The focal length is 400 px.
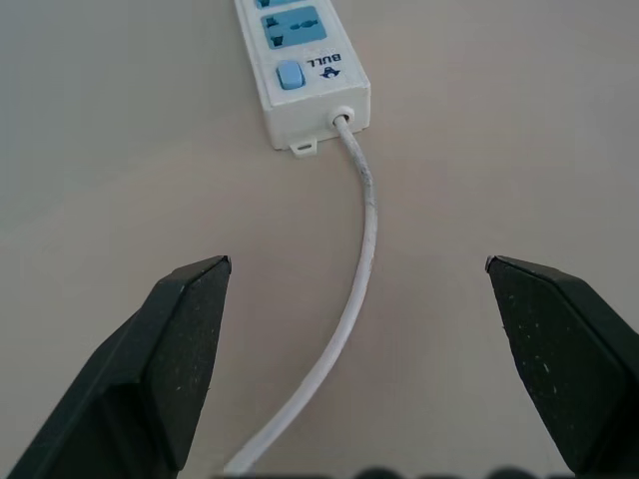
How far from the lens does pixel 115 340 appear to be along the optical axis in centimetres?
6.3

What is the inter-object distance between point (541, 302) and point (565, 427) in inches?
0.91

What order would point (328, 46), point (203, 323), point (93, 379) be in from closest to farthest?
point (93, 379) < point (203, 323) < point (328, 46)

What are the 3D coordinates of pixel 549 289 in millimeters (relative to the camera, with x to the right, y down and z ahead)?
(44, 10, 75)

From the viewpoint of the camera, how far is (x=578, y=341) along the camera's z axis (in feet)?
0.220

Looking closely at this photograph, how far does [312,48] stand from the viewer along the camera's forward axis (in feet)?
0.677

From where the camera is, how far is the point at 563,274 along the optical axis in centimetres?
7.8

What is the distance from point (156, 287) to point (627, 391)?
8.0 cm

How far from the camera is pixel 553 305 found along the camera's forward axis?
0.074m

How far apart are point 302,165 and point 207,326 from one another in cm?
14.3

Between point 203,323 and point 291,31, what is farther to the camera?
point 291,31

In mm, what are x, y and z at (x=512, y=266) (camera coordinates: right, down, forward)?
(45, 6, 91)

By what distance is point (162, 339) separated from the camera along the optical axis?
6.3cm

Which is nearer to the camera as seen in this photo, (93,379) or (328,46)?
(93,379)

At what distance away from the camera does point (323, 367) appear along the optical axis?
0.141 m

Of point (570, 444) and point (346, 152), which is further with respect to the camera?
point (346, 152)

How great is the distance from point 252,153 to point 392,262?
10.2 centimetres

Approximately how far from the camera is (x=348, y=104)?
19.9cm

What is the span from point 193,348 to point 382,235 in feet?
0.415

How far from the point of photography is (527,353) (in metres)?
0.084

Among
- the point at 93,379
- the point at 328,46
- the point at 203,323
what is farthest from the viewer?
the point at 328,46

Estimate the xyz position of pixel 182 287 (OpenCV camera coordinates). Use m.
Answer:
(-0.026, 0.009, 0.074)

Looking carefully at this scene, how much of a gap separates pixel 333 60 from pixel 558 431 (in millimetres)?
185
